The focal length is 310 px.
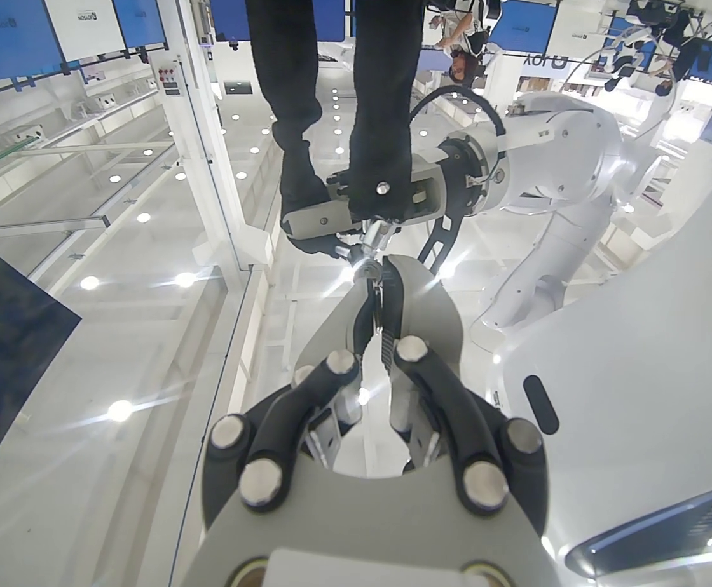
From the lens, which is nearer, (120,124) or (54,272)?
(54,272)

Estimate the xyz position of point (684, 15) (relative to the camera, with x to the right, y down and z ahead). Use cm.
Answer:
(226.4, -190.5, 164.0)

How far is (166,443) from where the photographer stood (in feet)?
9.696

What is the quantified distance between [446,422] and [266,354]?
4.065 metres

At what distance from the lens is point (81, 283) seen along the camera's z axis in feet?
12.102

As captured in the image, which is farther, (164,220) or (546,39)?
(164,220)

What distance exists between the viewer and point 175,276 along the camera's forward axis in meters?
4.003

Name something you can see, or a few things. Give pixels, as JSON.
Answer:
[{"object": "key", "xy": [370, 270]}]

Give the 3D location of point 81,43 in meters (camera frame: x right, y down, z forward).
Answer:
(-2.602, -2.347, 2.534)

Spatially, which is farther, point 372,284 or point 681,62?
point 681,62

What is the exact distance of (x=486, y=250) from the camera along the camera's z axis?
4.466 metres

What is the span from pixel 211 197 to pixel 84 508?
135.98 inches

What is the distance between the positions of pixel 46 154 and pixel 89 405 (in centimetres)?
383.0

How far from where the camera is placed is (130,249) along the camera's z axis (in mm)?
4146

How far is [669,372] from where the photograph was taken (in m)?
0.250

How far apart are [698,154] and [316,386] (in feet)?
14.739

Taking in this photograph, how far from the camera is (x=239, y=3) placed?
2.751 ft

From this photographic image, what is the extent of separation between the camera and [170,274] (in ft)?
13.167
